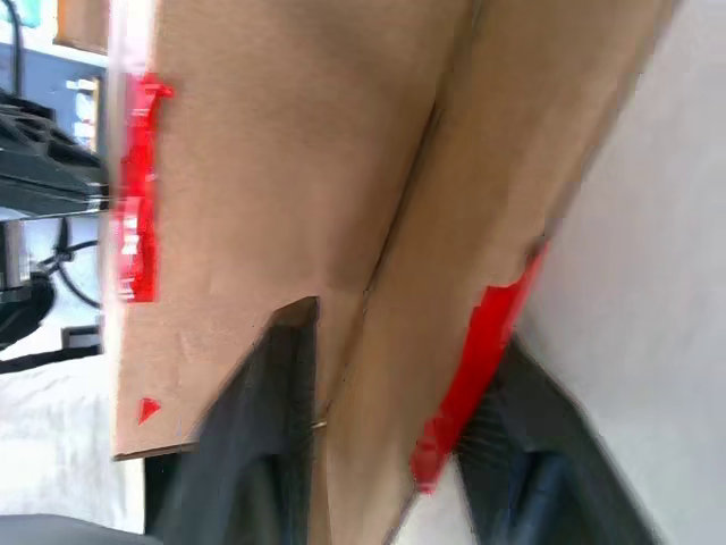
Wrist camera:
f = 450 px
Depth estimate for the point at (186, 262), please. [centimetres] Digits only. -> 8.6
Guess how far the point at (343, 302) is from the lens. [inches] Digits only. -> 4.3
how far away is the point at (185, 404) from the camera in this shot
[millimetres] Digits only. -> 106
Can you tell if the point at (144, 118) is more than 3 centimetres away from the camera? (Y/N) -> Y.
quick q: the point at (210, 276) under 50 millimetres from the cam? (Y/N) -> N.
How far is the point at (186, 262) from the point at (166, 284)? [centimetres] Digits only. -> 0.6
